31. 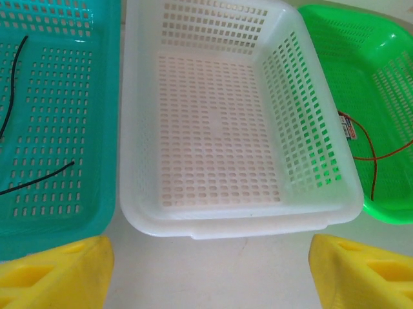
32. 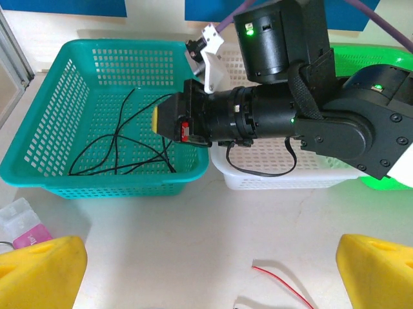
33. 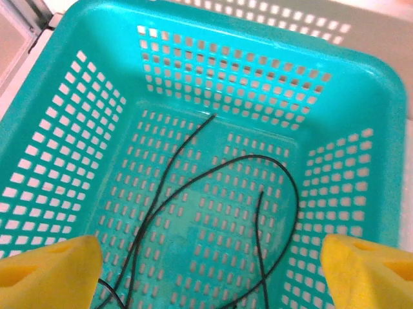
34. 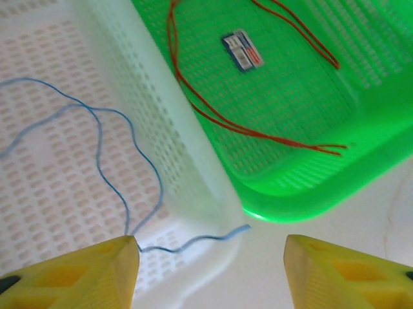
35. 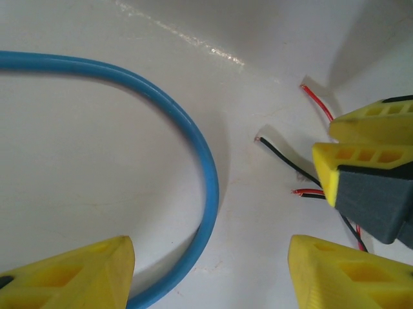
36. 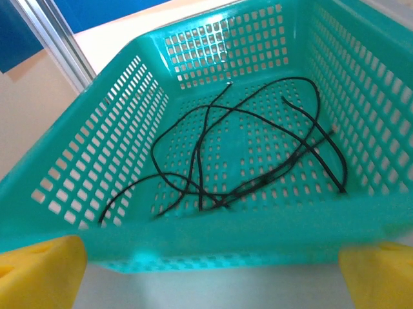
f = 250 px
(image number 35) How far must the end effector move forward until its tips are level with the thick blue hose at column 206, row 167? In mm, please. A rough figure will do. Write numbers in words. Seventy-four millimetres.
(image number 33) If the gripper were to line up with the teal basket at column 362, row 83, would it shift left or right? Right.
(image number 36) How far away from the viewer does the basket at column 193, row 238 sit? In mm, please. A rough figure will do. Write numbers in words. Ninety-five millimetres.
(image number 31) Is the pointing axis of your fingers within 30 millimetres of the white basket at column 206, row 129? No.
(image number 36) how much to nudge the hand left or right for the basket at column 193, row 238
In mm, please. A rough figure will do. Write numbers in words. Seven millimetres left.
